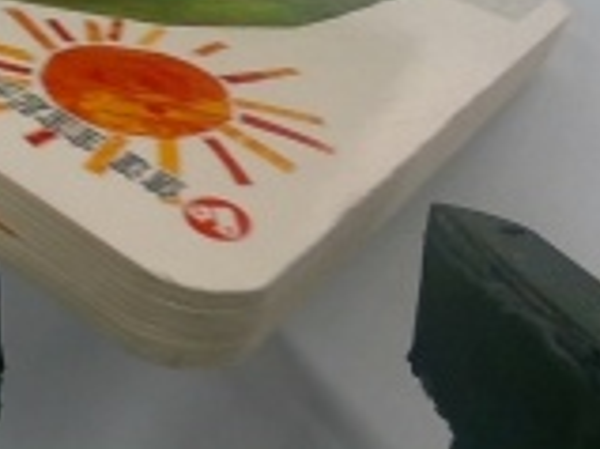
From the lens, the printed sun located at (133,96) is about nine centimetres away.
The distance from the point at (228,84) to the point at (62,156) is three centimetres.
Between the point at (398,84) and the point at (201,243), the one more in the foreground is the point at (201,243).
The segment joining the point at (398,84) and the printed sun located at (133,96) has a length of four centimetres.
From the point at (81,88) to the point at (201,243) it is three centimetres.
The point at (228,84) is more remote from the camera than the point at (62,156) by two centimetres.
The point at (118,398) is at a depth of thirteen centimetres.
